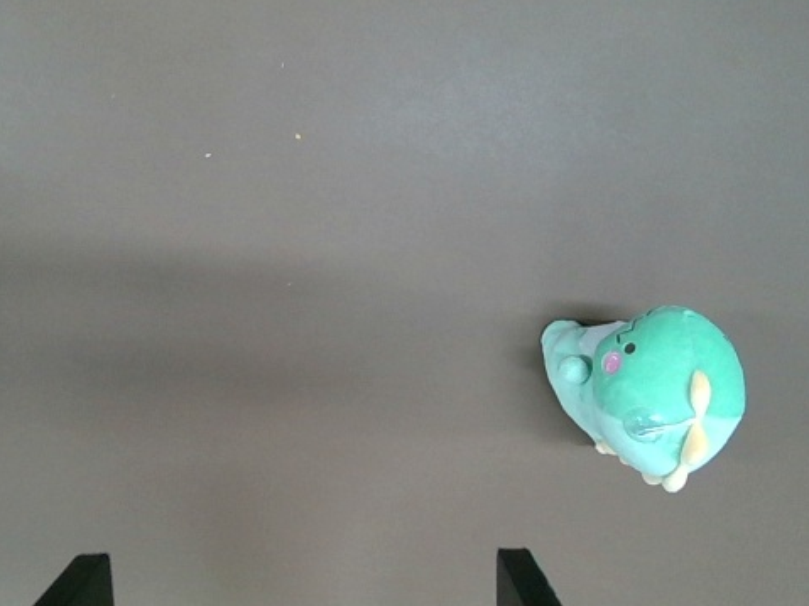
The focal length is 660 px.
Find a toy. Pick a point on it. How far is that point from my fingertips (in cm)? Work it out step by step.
Where the fingertips would meet: at (305, 563), depth ≈ 16.4 cm
Toy: at (654, 385), depth ≈ 45.0 cm
Ahead = object depth - fingertip depth = 45.0 - 16.4 = 28.6 cm
Right of the fingertips ≈ 22.2 cm
Down from the fingertips ≈ -1.8 cm
Total distance = √(ahead² + right² + down²) = √(28.6² + 22.2² + (-1.8)²) = 36.2 cm
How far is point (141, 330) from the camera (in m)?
0.63
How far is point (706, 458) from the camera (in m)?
0.45
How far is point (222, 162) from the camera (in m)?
0.59
